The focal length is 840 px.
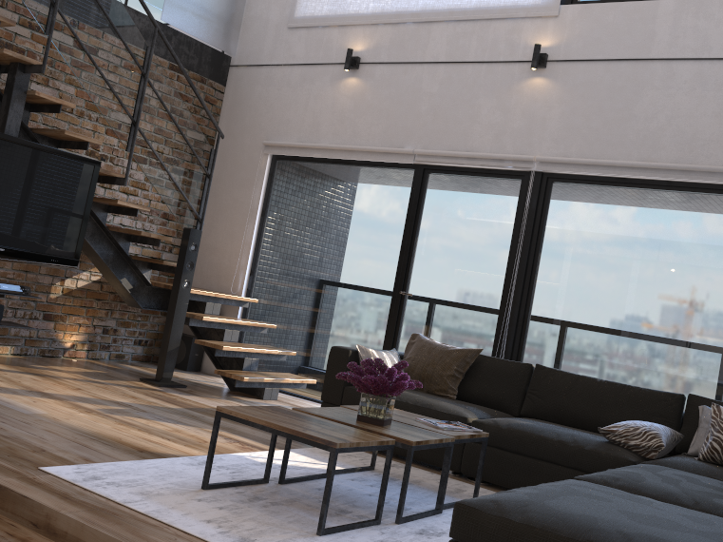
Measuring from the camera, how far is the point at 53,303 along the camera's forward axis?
6819 millimetres

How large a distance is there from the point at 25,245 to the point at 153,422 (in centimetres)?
156

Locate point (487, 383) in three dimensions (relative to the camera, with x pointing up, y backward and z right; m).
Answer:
(-0.74, -5.53, 0.83)

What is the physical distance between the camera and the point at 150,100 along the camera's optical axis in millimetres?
6123

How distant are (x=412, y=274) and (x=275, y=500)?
333cm

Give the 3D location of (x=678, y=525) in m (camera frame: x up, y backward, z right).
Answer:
(-0.80, -2.63, 1.00)

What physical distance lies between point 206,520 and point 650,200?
3.86 metres

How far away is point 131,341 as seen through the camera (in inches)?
296

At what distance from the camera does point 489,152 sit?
6329 mm

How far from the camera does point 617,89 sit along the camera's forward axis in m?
5.82

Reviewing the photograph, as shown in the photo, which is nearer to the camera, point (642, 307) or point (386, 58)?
point (642, 307)

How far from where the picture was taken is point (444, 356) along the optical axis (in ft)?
18.3

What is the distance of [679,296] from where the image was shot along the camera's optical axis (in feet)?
18.0

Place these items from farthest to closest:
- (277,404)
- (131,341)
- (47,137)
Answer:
1. (131,341)
2. (277,404)
3. (47,137)

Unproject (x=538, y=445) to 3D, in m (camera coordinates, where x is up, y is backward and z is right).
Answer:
(-0.94, -4.54, 0.95)

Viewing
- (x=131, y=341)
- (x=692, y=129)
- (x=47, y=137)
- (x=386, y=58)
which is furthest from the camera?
(x=131, y=341)

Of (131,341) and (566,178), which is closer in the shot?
(566,178)

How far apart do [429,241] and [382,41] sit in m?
1.79

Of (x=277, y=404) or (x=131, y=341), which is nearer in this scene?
(x=277, y=404)

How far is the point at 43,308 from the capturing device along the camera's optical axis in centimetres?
675

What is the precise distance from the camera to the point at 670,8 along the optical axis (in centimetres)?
568

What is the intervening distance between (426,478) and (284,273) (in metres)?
3.18

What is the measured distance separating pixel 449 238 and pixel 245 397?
2.00 metres
